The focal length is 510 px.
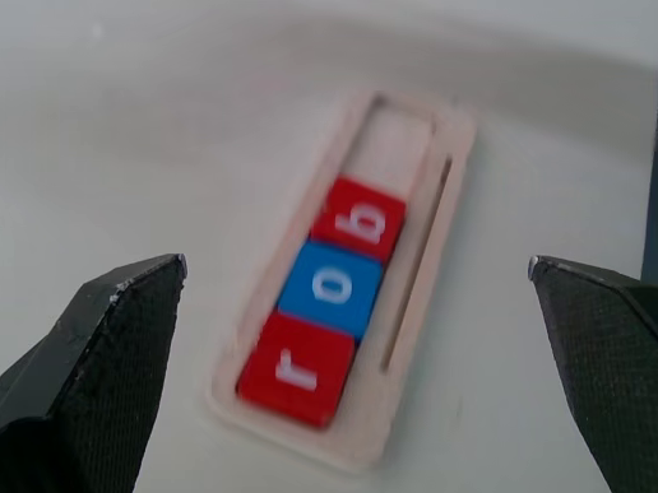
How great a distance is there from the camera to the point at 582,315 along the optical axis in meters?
0.085

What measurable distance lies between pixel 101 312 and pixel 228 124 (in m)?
0.172

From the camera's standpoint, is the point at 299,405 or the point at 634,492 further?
the point at 299,405

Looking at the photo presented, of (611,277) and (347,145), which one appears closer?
(611,277)

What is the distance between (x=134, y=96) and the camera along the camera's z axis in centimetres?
23.0

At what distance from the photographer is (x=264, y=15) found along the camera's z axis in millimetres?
274

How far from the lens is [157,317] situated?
0.086 meters

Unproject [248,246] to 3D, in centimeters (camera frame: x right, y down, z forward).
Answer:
(-3.2, 0.0, 19.6)

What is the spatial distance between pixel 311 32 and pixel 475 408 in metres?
0.208

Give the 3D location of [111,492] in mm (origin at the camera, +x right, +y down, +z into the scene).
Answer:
(-30, 34, 69)

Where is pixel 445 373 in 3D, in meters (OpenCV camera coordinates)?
(0.040, 0.044, 0.177)

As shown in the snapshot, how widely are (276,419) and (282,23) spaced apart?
0.212m

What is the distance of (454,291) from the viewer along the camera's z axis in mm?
195

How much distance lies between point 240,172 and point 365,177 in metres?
0.054

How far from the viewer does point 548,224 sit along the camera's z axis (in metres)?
0.218

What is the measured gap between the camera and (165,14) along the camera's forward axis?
26.5cm

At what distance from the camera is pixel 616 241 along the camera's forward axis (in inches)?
8.58

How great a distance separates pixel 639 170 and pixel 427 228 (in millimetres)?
121

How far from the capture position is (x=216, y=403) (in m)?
0.160

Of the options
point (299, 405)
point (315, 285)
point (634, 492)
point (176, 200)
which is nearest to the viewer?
point (634, 492)

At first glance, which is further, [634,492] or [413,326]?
[413,326]

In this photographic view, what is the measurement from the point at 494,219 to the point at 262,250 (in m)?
0.099

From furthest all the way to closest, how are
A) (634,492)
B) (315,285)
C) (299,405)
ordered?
(315,285) → (299,405) → (634,492)
